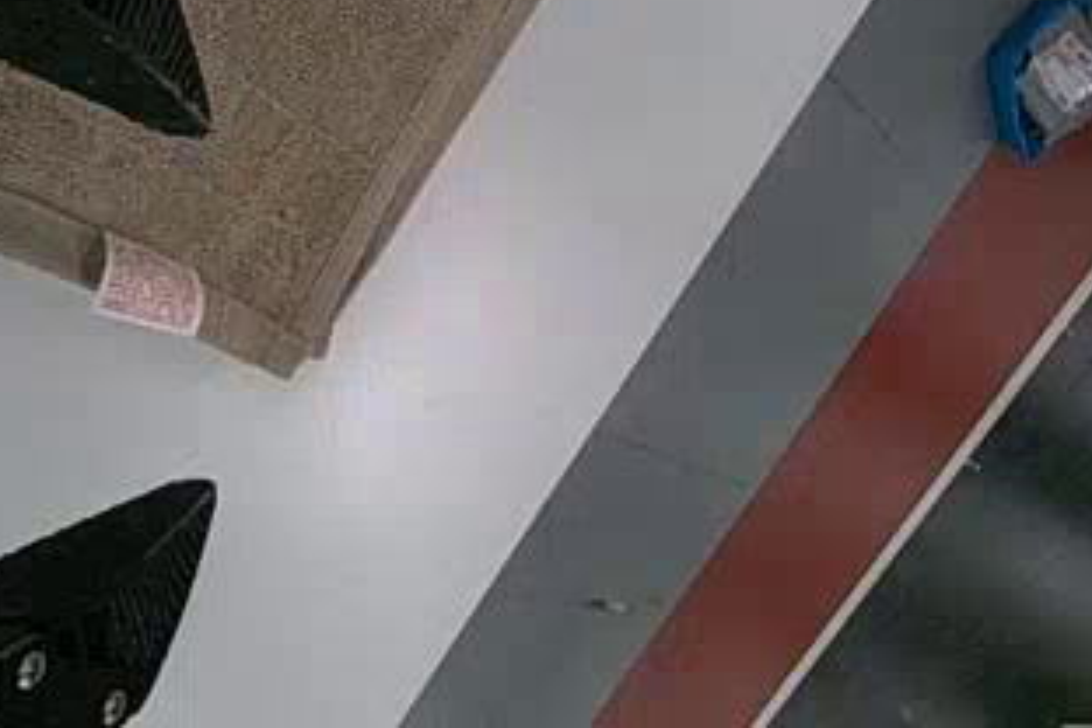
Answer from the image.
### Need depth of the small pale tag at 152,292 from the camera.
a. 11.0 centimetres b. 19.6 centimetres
b

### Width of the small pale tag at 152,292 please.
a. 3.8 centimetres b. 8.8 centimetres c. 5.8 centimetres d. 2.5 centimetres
d

